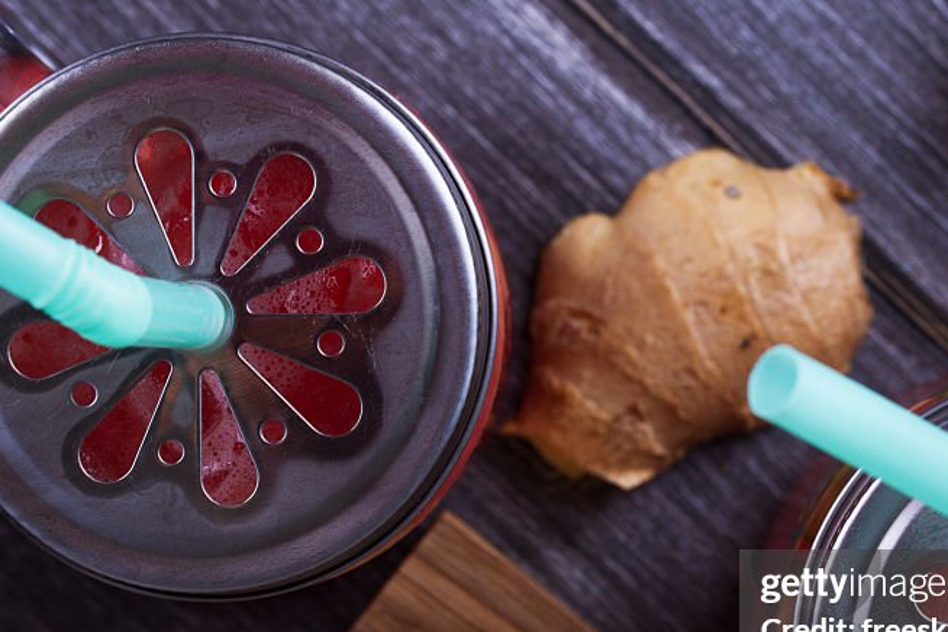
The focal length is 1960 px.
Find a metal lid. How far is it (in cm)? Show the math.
Pixel: (293, 355)
Opposite edges: (142, 587), (306, 52)
Apparent size = sqrt((306 - 142)**2 + (587 - 52)**2) = 560 px
True size ~ 7.4 cm
Distance = focal length * true size / apparent size = 1960 * 7.4 / 560 = 25.9 cm
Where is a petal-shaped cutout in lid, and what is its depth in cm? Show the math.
Pixel: (170, 189)
Opposite edges: (160, 129), (184, 267)
Apparent size = sqrt((184 - 160)**2 + (267 - 129)**2) = 140 px
True size ~ 1.9 cm
Distance = focal length * true size / apparent size = 1960 * 1.9 / 140 = 26.6 cm
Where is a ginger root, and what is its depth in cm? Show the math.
Pixel: (683, 312)
Opposite edges: (524, 437), (844, 183)
Apparent size = sqrt((844 - 524)**2 + (437 - 183)**2) = 409 px
True size ~ 6.3 cm
Distance = focal length * true size / apparent size = 1960 * 6.3 / 409 = 30.2 cm
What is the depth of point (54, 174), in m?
0.260
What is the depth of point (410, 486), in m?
0.256
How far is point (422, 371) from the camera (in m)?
0.256
